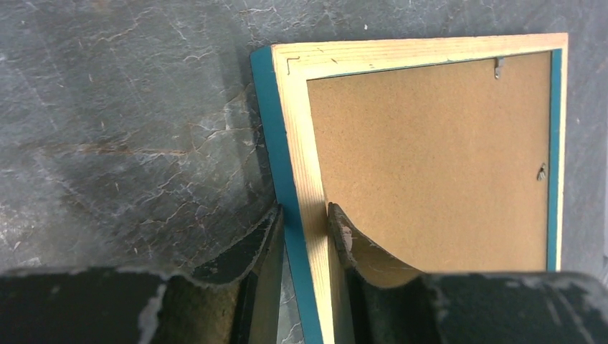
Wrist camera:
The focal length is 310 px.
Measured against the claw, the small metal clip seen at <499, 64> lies right.
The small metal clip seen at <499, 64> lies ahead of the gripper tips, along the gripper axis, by 6 in.
